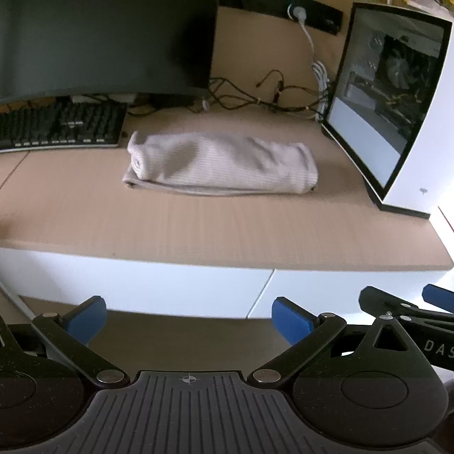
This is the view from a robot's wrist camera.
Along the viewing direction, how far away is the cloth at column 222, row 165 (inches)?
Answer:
15 inches
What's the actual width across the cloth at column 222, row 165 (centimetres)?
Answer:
10 centimetres
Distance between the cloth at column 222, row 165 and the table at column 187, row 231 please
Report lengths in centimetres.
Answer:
11 centimetres
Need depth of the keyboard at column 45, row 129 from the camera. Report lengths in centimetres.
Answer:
48 centimetres
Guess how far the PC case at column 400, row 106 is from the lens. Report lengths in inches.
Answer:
13 inches
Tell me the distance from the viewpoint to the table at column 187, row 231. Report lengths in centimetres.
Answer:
34 centimetres
